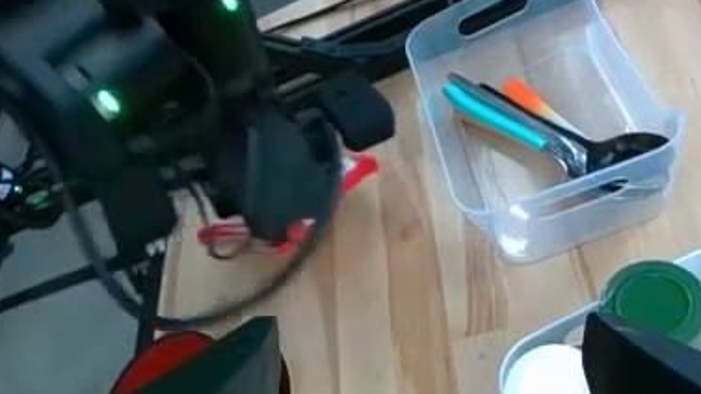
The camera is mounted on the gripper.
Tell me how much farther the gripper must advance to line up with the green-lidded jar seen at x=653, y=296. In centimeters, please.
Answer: 14.1 centimeters
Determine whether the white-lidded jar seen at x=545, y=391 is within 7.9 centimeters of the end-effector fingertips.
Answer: no
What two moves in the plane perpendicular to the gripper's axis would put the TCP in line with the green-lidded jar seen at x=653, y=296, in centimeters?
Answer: 10.5 centimeters to the right, then 5.7 centimeters down
